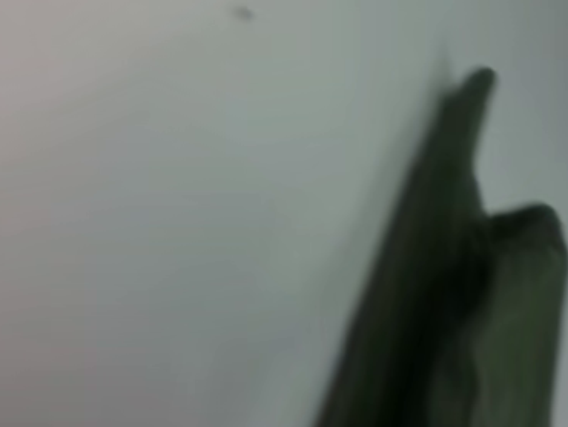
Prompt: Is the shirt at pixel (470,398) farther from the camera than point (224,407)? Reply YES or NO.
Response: YES

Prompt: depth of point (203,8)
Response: about 16.0 centimetres

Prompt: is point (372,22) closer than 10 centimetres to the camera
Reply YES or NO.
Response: NO

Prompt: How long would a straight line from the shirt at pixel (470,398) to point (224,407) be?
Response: about 9.0 centimetres

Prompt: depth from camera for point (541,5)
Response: about 50.1 centimetres

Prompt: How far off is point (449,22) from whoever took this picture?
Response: about 32.0 centimetres

